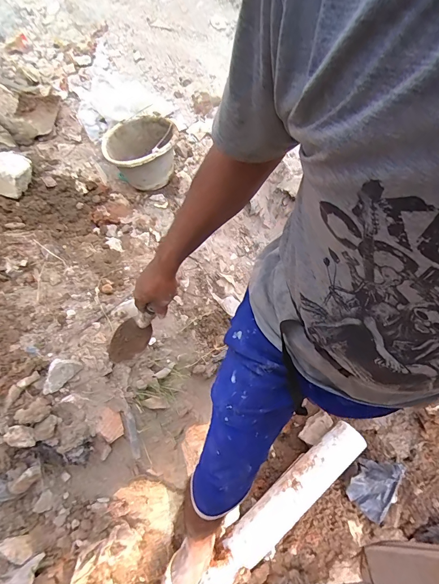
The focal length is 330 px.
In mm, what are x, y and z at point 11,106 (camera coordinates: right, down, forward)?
(-733, -653, 1167)

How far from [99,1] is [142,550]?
89.44 inches

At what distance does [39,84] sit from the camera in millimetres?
1230

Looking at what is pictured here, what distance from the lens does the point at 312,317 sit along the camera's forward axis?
1.312 ft

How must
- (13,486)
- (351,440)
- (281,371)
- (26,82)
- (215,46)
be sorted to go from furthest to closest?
(215,46), (26,82), (351,440), (13,486), (281,371)

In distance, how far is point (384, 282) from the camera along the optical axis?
0.268m

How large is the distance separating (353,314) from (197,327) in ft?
2.486

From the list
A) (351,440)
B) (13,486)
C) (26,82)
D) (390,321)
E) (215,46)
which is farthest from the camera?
(215,46)

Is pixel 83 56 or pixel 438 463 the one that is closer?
pixel 438 463

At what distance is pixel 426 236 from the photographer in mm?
202

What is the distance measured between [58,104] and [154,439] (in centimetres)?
118.5

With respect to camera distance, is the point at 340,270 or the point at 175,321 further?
the point at 175,321

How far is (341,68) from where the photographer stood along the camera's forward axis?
0.183 m

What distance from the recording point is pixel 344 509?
1144 millimetres

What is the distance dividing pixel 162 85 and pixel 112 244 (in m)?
0.832

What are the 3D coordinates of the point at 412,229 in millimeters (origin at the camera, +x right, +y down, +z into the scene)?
(119, -39, 205)

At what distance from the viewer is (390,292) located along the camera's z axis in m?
0.277

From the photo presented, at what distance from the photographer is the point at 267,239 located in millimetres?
1353

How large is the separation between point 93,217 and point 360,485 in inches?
49.53

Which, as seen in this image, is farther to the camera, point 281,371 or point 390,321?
point 281,371

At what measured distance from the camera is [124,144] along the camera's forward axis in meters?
1.115

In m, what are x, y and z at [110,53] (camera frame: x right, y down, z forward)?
(-0.472, -1.031, 1.432)

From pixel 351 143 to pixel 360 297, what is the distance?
0.168m
